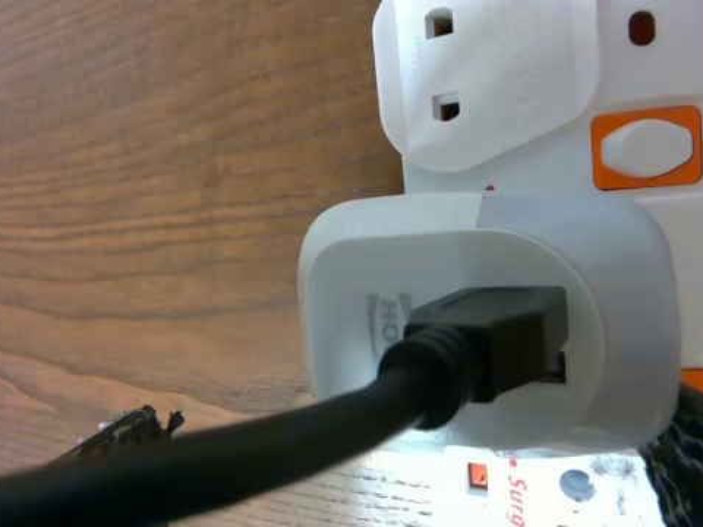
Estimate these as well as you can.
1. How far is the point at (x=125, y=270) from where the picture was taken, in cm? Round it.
~20cm
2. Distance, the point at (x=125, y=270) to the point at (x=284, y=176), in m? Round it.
~0.09m
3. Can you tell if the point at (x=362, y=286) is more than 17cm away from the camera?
no
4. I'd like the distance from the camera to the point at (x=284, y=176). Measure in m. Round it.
~0.16m
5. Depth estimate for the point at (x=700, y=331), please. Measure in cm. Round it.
~9cm
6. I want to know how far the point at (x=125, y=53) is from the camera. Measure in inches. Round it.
~7in
